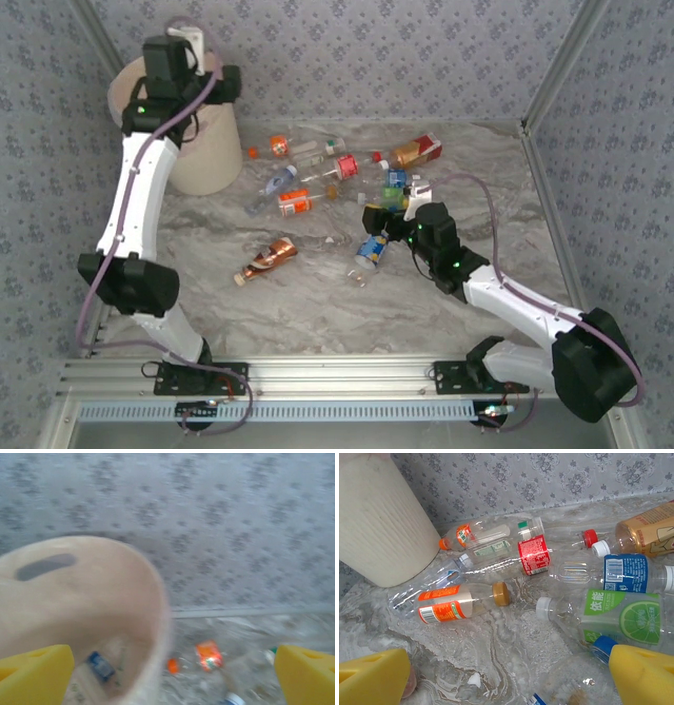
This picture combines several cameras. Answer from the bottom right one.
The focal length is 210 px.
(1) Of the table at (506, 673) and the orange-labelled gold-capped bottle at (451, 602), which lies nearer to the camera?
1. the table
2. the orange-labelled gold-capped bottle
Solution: 1
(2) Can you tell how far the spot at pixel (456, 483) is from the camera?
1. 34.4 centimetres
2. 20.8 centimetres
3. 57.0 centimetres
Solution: 3
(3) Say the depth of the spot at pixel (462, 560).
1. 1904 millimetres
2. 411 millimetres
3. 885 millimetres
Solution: 2
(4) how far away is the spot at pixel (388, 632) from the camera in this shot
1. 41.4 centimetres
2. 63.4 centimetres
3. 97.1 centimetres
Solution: 1
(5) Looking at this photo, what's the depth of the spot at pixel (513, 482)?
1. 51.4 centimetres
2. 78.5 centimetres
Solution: 1
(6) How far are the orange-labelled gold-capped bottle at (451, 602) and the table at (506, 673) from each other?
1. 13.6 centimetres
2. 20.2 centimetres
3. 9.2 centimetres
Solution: 1
